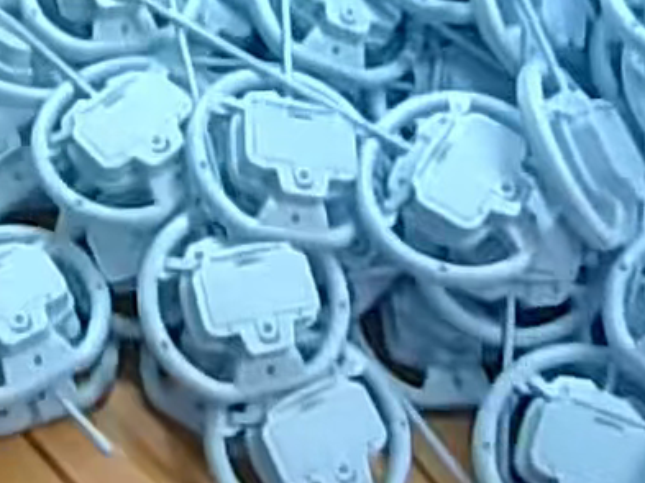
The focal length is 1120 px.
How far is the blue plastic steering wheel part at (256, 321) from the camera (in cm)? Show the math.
Edges: (137, 309), (351, 309)
Actual size ≈ 10.6 cm
Size in pixels = 351 − 137 = 214 px
Depth = focal length × actual size / size in pixels = 1120 × 10.6 / 214 = 55.5 cm
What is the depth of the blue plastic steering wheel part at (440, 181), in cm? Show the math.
Edges: (452, 91), (452, 287)
Actual size ≈ 9.9 cm
Size in pixels = 287 − 91 = 196 px
Depth = focal length × actual size / size in pixels = 1120 × 9.9 / 196 = 56.6 cm
